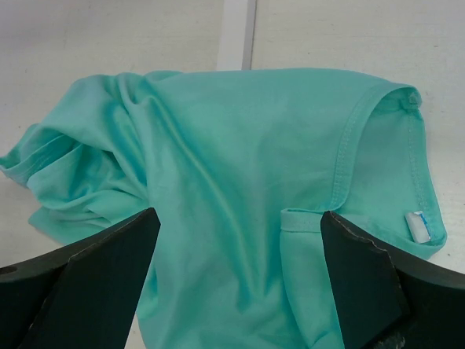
Current distance from fingertips to the t-shirt at <239, 156>, in metres? Digits only.
0.114
